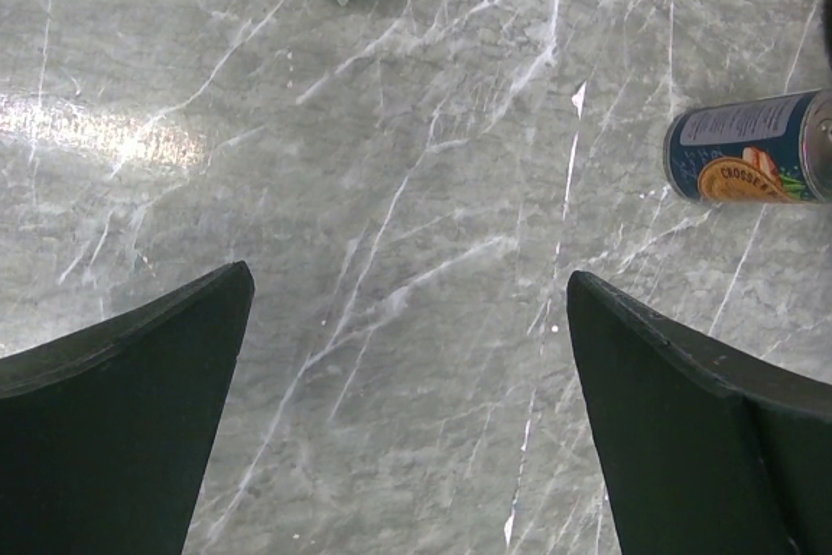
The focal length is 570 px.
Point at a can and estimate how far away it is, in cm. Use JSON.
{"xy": [792, 148], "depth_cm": 33.7}
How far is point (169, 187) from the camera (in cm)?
29.3
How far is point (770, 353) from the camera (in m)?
0.492
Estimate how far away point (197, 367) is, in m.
0.117
